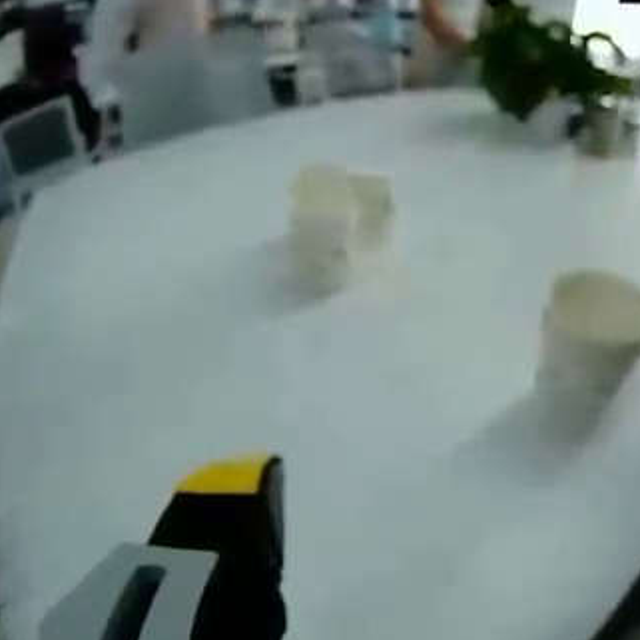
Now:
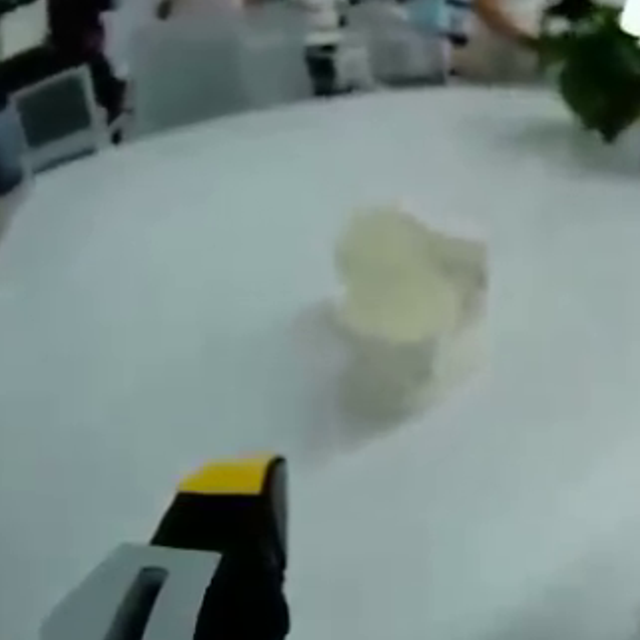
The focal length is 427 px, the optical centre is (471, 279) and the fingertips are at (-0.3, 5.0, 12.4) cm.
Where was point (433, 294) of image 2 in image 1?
[346, 216]
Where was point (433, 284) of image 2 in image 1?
[347, 209]
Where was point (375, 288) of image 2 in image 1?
[312, 225]
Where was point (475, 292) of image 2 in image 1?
[382, 215]
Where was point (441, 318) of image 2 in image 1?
[350, 232]
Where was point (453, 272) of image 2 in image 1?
[363, 199]
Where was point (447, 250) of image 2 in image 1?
[360, 184]
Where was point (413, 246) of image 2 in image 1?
[338, 185]
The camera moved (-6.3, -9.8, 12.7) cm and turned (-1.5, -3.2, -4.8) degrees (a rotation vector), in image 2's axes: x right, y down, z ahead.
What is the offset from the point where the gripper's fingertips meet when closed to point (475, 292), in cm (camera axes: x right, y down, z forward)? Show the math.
In image 1: (382, 215)
Lens distortion: small
With the camera's turn undone = (382, 215) rotated by (1.5, 3.2, 4.8) degrees = (412, 198)
Parallax in y = 198 − 292 = -94 px
Pixels from centre = 198 − 279 = -81 px
Depth = (focal length × move down − pixels from centre × move ahead) / parallax = (427 × (-9.8) − (-81) × 12.7) / (-94) = (-4184.6 − (-1028.7)) / (-94) = -3155.9 / (-94) = 33.6 cm
Right of the camera = (x − centre x) × depth / focal length = (475 − 471) × 33.6 / 427 = 0.3 cm
Down from the camera = (y − centre y) × depth / focal length = (292 − 279) × 33.6 / 427 = 1.0 cm
Offset = (right, down, depth) − fingertips = (0.3, 1.0, 33.6) − (-0.3, 5.0, 12.4) = (0.6, -4.0, 21.2) cm
Between the fingers? no
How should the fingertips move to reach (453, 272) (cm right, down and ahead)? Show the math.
In image 1: (363, 199)
Lens distortion: small
With the camera's turn undone = (363, 199) rotated by (1.5, 3.2, 4.8) degrees = (395, 181)
Parallax in y = 181 − 272 = -91 px
Pixels from centre = 181 − 279 = -98 px
Depth = (focal length × move down − pixels from centre × move ahead) / parallax = (427 × (-9.8) − (-98) × 12.7) / (-91) = (-4184.6 − (-1244.6)) / (-91) = -2940 / (-91) = 32.3 cm
Right of the camera = (x − centre x) × depth / focal length = (453 − 471) × 32.3 / 427 = -1.4 cm
Down from the camera = (y − centre y) × depth / focal length = (272 − 279) × 32.3 / 427 = -0.5 cm
Offset = (right, down, depth) − fingertips = (-1.4, -0.5, 32.3) − (-0.3, 5.0, 12.4) = (-1.1, -5.5, 19.9) cm
Between the fingers? no
